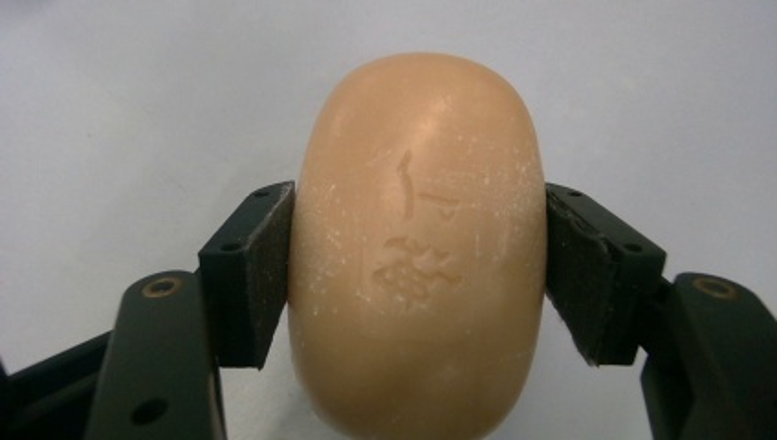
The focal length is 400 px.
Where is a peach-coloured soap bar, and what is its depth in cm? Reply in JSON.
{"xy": [416, 281], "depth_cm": 7.9}
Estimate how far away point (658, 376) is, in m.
0.07
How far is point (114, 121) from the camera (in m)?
0.16
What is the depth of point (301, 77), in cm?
16.1
